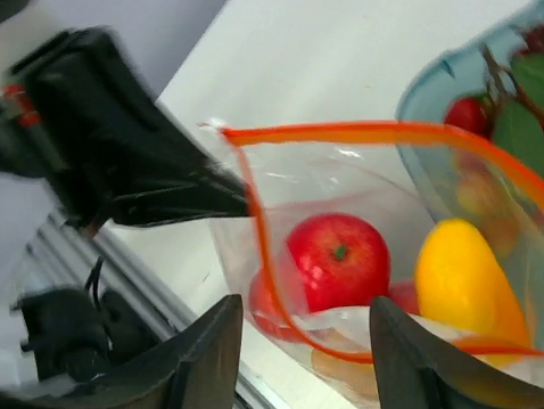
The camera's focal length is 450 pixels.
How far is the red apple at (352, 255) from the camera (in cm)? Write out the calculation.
Real size ≈ 6.2 cm
Edges: (300, 274), (386, 244)
Apparent size = √((386 − 300)² + (274 − 244)²) = 91 px
Depth = focal length × real size ÷ apparent size = 450 × 6.2 ÷ 91 = 30.7 cm
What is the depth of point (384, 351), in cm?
12.1
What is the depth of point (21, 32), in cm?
21.0
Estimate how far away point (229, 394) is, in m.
0.124
